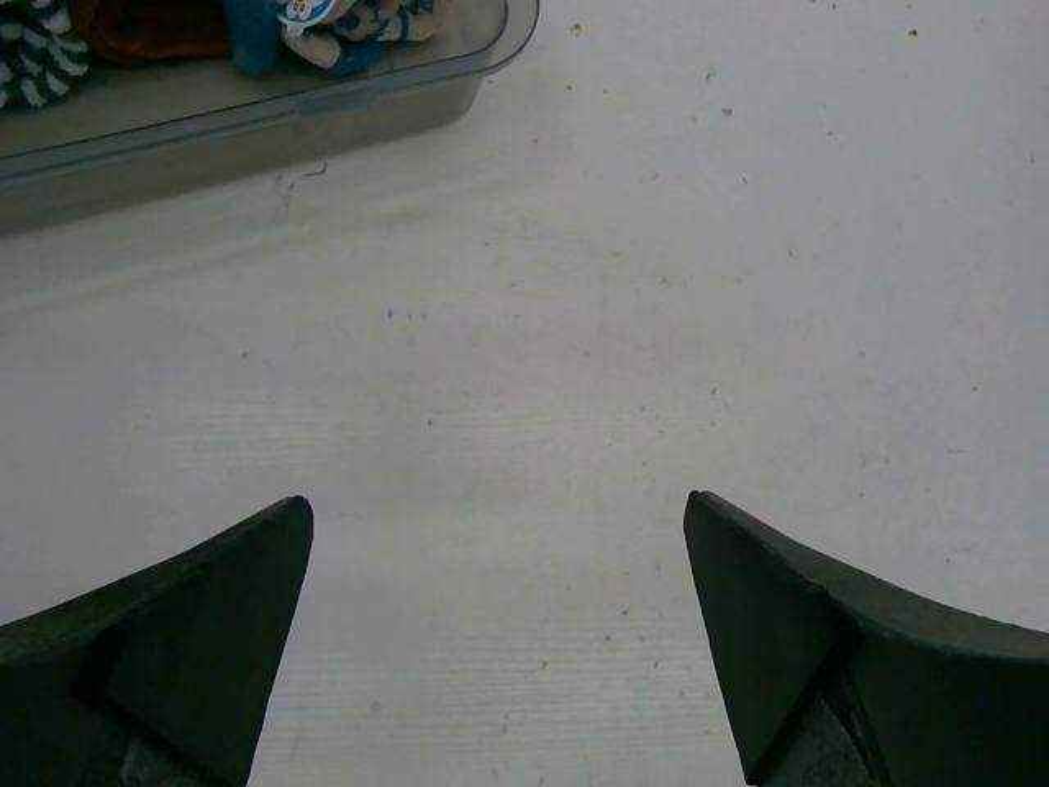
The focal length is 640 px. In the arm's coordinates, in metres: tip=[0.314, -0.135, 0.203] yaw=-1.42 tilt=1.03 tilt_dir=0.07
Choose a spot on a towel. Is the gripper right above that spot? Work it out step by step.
Towel: at (41, 48)
Going straight down, the gripper lands at: (462, 512)
Offset right in the image ≈ -0.213 m
Offset up in the image ≈ 0.224 m
Image right, in the arm's axes = (cos(yaw), sin(yaw)) = (cos(-1.42), sin(-1.42)) = (0.150, -0.989)
Image up, in the arm's axes = (-sin(yaw), cos(yaw)) = (0.989, 0.150)
Move = offset right * image right + offset up * image up = -0.213 * (0.150, -0.989) + 0.224 * (0.989, 0.150) = (0.190, 0.244) m
New position = tip + move = (0.314, -0.135) + (0.190, 0.244) = (0.504, 0.109) m
Length of the move = sqrt(0.190^2 + 0.244^2) = 0.309 m
Lined up (within 0.02 m)? 0.309 >= 0.02, so no
